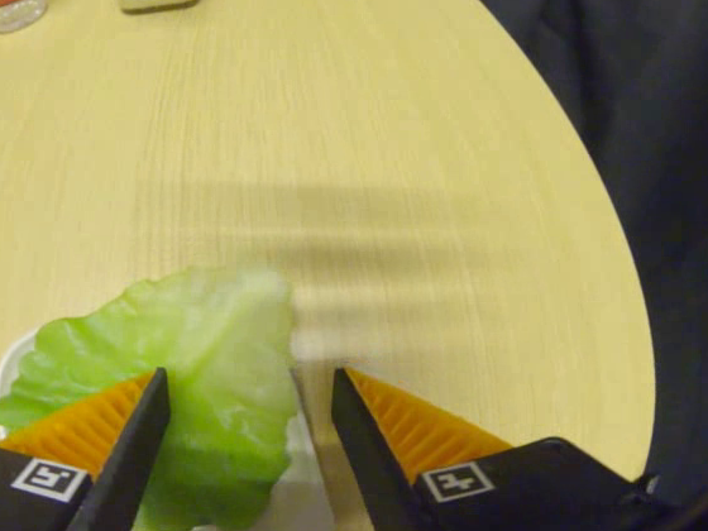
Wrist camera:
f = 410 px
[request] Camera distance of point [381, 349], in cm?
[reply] About 18.5 cm from the camera.
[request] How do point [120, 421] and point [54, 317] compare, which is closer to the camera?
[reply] Point [120, 421] sits closer.
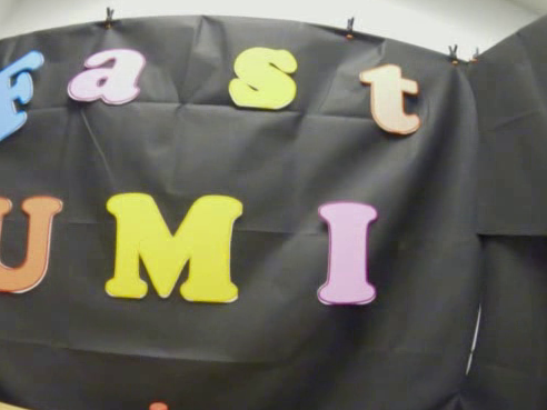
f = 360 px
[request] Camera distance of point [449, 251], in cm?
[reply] About 96.1 cm from the camera.
